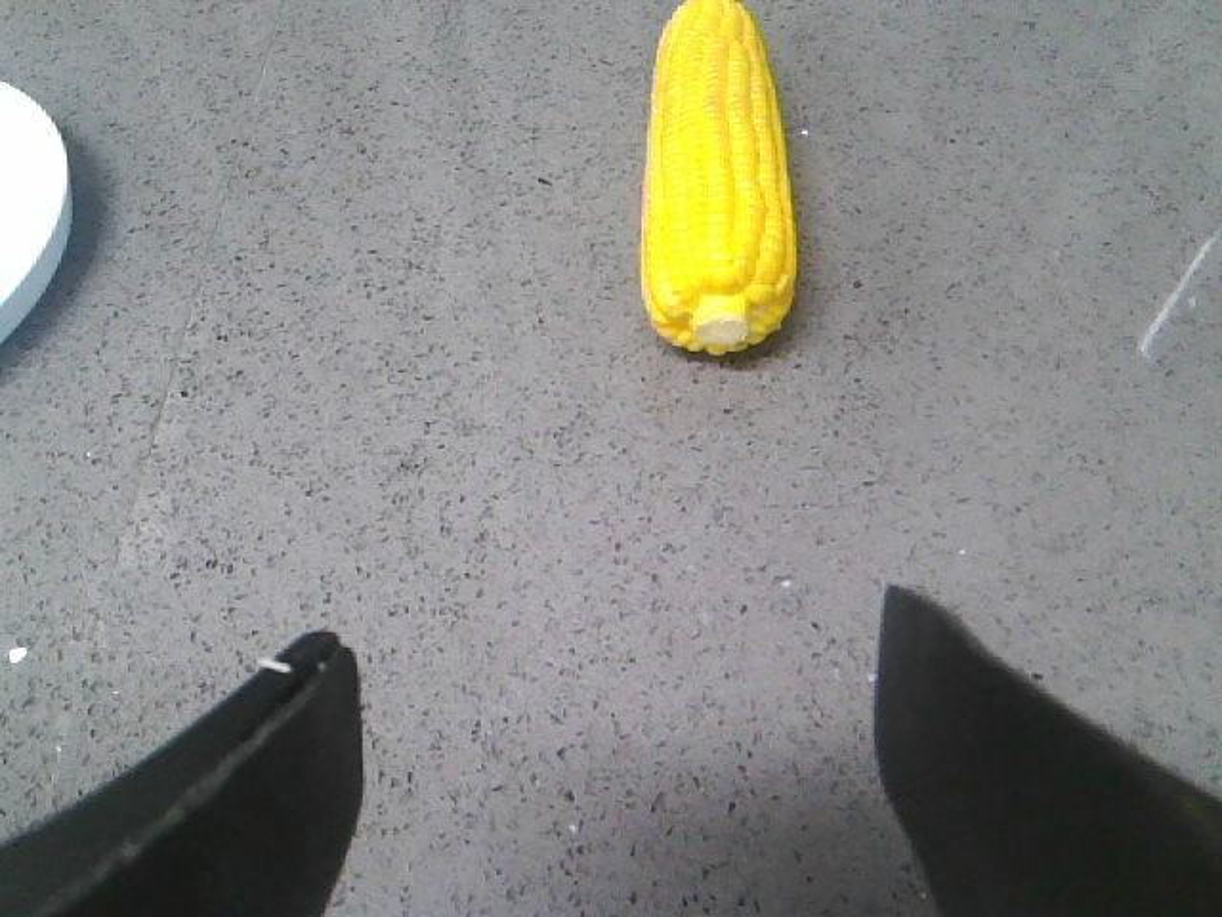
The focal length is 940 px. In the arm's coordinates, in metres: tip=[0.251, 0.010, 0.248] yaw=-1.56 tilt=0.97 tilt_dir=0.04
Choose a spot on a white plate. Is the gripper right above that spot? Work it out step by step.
White plate: at (35, 199)
Going straight down, the gripper lands at: (654, 894)
Error right in the image ≈ -0.219 m
Error up in the image ≈ 0.232 m
Image right, in the arm's axes = (cos(yaw), sin(yaw)) = (cos(-1.56), sin(-1.56)) = (0.011, -1.000)
Image up, in the arm's axes = (-sin(yaw), cos(yaw)) = (1.000, 0.011)
Move = error right · image right + error up · image up = -0.219 · (0.011, -1.000) + 0.232 · (1.000, 0.011) = (0.230, 0.222) m
Goal = tip + move = (0.251, 0.010) + (0.230, 0.222) = (0.481, 0.232) m
Length of the move = √(0.230² + 0.222²) = 0.320 m
Lined up (within 0.02 m)? 0.320 ≥ 0.02, so no
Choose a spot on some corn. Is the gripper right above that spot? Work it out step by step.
Corn: at (718, 239)
Going straight down, the gripper lands at: (654, 894)
Error right in the image ≈ 0.027 m
Error up in the image ≈ 0.174 m
Image right, in the arm's axes = (cos(yaw), sin(yaw)) = (cos(-1.56), sin(-1.56)) = (0.011, -1.000)
Image up, in the arm's axes = (-sin(yaw), cos(yaw)) = (1.000, 0.011)
Move = error right · image right + error up · image up = 0.027 · (0.011, -1.000) + 0.174 · (1.000, 0.011) = (0.174, -0.025) m
Goal = tip + move = (0.251, 0.010) + (0.174, -0.025) = (0.425, -0.015) m
Length of the move = √(0.174² + (-0.025)²) = 0.176 m
Lined up (within 0.02 m)? 0.176 ≥ 0.02, so no
